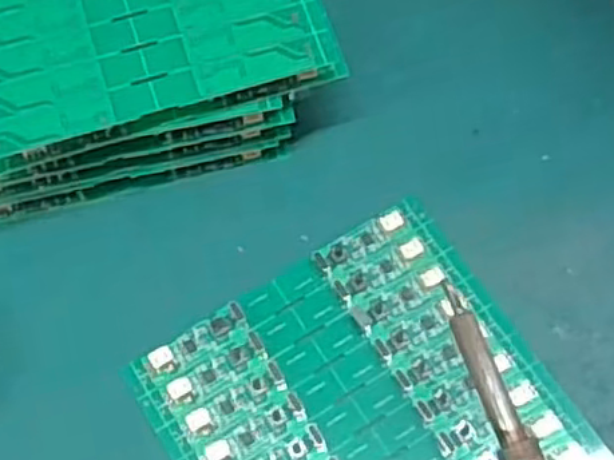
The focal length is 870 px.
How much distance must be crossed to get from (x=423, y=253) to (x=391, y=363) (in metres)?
0.047

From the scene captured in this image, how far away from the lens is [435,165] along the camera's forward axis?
362 mm

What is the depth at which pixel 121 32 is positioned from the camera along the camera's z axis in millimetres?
329

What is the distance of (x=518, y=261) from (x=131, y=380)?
0.158 meters

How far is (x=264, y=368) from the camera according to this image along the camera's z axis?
32.7 centimetres

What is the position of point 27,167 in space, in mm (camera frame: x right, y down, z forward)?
(-105, -23, 334)

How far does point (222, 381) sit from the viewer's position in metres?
0.327

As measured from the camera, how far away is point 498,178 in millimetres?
360

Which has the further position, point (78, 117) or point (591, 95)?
point (591, 95)

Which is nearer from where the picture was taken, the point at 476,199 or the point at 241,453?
the point at 241,453

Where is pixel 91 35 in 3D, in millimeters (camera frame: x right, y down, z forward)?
(-79, -71, 329)

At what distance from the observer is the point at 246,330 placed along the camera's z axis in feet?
1.094

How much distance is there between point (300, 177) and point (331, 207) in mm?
19

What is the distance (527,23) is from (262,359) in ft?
0.624

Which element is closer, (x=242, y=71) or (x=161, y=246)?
(x=242, y=71)

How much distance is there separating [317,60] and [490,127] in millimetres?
87

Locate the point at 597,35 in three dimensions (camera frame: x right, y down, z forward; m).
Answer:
(0.128, -0.085, 0.386)

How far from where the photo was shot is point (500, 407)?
0.860 ft

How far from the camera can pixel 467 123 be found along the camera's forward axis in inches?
14.56

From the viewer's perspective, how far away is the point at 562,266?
34.3cm

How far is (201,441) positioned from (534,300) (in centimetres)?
14.0
